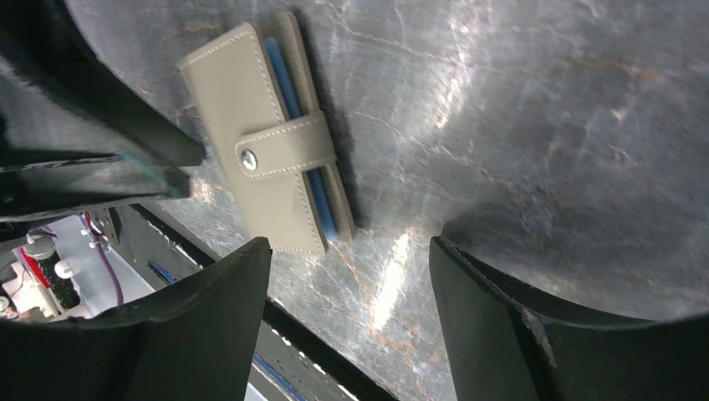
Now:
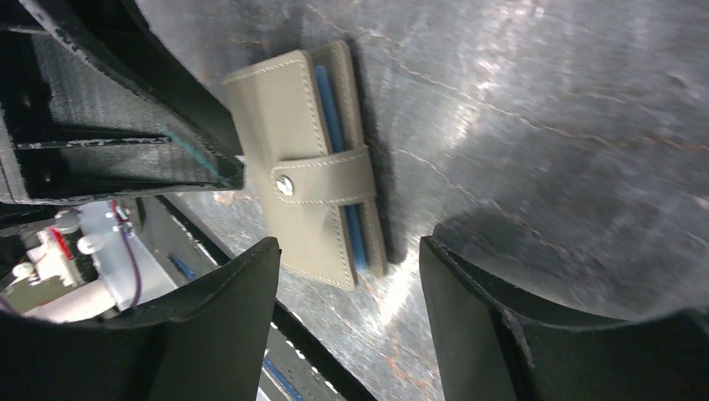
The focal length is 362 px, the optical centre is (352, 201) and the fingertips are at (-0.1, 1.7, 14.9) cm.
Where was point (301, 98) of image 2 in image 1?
[254, 69]
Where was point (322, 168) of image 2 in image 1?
[281, 136]
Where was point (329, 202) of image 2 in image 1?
[291, 168]
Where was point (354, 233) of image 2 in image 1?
[319, 199]
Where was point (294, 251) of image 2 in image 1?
[266, 227]
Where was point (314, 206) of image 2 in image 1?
[278, 176]
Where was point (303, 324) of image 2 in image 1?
[285, 310]
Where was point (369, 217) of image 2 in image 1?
[332, 181]
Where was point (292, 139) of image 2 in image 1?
[250, 112]
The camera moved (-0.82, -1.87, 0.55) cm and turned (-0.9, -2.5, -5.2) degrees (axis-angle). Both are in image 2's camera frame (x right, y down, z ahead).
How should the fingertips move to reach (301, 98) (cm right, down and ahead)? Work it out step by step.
In image 1: (254, 69)
Lens distortion: small
Without the rotation = (254, 69) rotated by (0.9, 2.5, 5.2) degrees = (283, 56)
Disparity in y = 56 - 98 = -42 px
Pixels from centre = 56 - 201 = -145 px
Depth = (focal length * move down - pixels from centre * move ahead) / disparity = (362 * (-1.87) - (-145) * 0.55) / (-42) = (-676.94 - (-79.75)) / (-42) = -597.19 / (-42) = 14.2 cm
Right of the camera = (x - centre x) * depth / focal length = (301 - 352) * 14.2 / 362 = -2.0 cm
Down from the camera = (y - centre y) * depth / focal length = (98 - 201) * 14.2 / 362 = -4.0 cm
From the fingertips = (right, down, depth) - fingertips = (-2.0, -4.0, 14.2) - (-0.1, 1.7, 14.9) = (-1.9, -5.7, -0.7) cm
If I closed now, would that point be between the fingertips? no
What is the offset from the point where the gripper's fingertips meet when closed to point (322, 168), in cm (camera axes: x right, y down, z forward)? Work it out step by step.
In image 1: (281, 136)
Lens distortion: small
Without the rotation = (281, 136) rotated by (0.9, 2.5, 5.2) degrees = (303, 125)
Disparity in y = 125 - 168 = -43 px
Pixels from centre = 125 - 201 = -76 px
Depth = (focal length * move down - pixels from centre * move ahead) / disparity = (362 * (-1.87) - (-76) * 0.55) / (-43) = (-676.94 - (-41.8)) / (-43) = -635.14 / (-43) = 14.8 cm
Right of the camera = (x - centre x) * depth / focal length = (322 - 352) * 14.8 / 362 = -1.2 cm
Down from the camera = (y - centre y) * depth / focal length = (168 - 201) * 14.8 / 362 = -1.3 cm
From the fingertips = (right, down, depth) - fingertips = (-1.2, -1.3, 14.8) - (-0.1, 1.7, 14.9) = (-1.1, -3.0, -0.1) cm
If I closed now, would that point be between the fingertips? no
